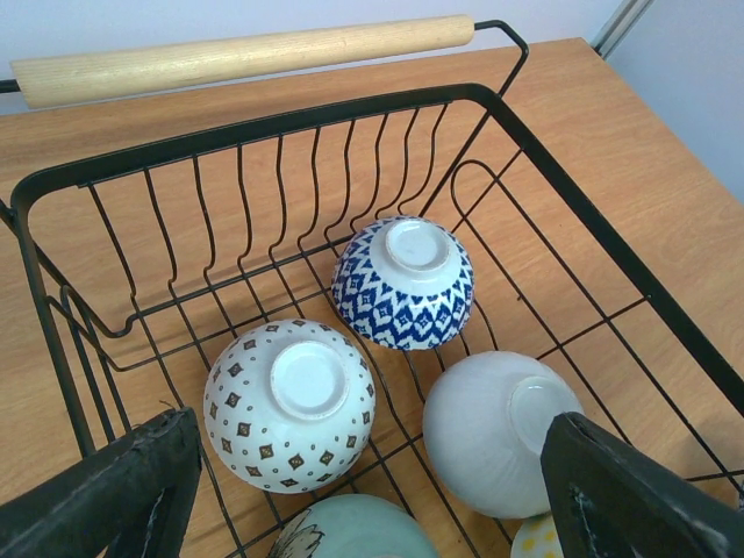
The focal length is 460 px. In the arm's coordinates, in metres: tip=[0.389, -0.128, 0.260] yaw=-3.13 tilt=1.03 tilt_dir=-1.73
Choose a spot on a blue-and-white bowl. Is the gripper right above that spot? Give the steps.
Blue-and-white bowl: at (401, 290)
Going straight down, the gripper lands at: (271, 517)
Gap right in the image ≈ 0.067 m
Gap up in the image ≈ 0.139 m
Image right, in the arm's axes = (cos(yaw), sin(yaw)) = (cos(-3.13), sin(-3.13)) = (-1.000, -0.012)
Image up, in the arm's axes = (-sin(yaw), cos(yaw)) = (0.012, -1.000)
Move = gap right × image right + gap up × image up = 0.067 × (-1.000, -0.012) + 0.139 × (0.012, -1.000) = (-0.065, -0.140) m
New position = tip + move = (0.389, -0.128) + (-0.065, -0.140) = (0.324, -0.268) m
Length of the move = √((-0.065)² + (-0.140)²) = 0.154 m
Lined up (within 0.02 m)? 0.154 ≥ 0.02, so no
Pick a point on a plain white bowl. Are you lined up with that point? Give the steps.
Plain white bowl: at (492, 407)
Going straight down, the gripper lands at: (271, 517)
Gap right in the image ≈ 0.129 m
Gap up in the image ≈ 0.064 m
Image right, in the arm's axes = (cos(yaw), sin(yaw)) = (cos(-3.13), sin(-3.13)) = (-1.000, -0.012)
Image up, in the arm's axes = (-sin(yaw), cos(yaw)) = (0.012, -1.000)
Move = gap right × image right + gap up × image up = 0.129 × (-1.000, -0.012) + 0.064 × (0.012, -1.000) = (-0.128, -0.066) m
New position = tip + move = (0.389, -0.128) + (-0.128, -0.066) = (0.261, -0.194) m
Length of the move = √((-0.128)² + (-0.066)²) = 0.144 m
Lined up (within 0.02 m)? 0.144 ≥ 0.02, so no
